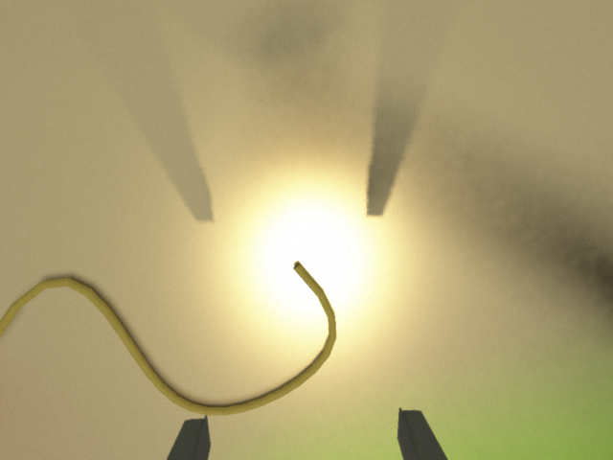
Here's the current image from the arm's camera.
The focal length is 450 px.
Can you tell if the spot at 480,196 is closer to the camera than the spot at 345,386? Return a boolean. True
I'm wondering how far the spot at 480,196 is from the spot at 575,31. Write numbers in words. Eighty-one millimetres
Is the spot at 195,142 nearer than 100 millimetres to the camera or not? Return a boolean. False
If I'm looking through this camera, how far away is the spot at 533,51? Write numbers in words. One hundred ninety-nine millimetres
